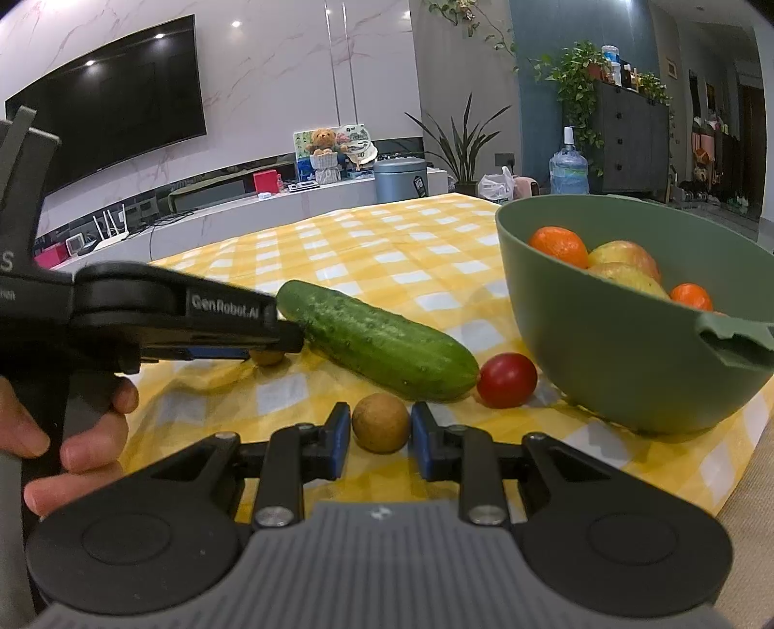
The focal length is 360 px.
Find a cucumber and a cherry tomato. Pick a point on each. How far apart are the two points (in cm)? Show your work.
Cucumber: pixel (379, 340), depth ~ 17.6 cm
Cherry tomato: pixel (507, 380), depth ~ 15.8 cm
Offset in the image plane ~ 6.1 cm
Depth offset = 17.6 - 15.8 = 1.8 cm
Distance = sqrt(offset in the image plane**2 + depth offset**2) = sqrt(6.1**2 + 1.8**2) = 6.4 cm
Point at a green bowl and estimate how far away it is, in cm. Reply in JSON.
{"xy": [605, 349], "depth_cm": 11.5}
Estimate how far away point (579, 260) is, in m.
0.19
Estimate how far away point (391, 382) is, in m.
0.17
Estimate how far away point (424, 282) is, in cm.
30.5
